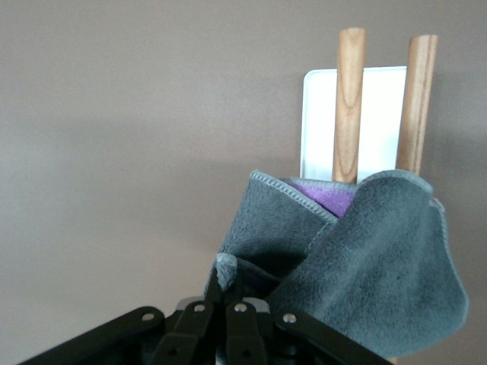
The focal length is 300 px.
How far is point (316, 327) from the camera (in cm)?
10.5
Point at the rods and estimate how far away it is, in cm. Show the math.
Location: (349, 99)
Opposite edges: (345, 181), (352, 27)
Size in the image = √((352 - 345)² + (181 - 27)²) = 154 px
Actual size ≈ 8.5 cm
Depth = focal length × actual size / size in the image = 300 × 8.5 / 154 = 16.6 cm
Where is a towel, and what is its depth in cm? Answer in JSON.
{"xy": [380, 266], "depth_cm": 16.9}
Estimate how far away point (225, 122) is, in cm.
32.1
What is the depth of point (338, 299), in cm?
15.6
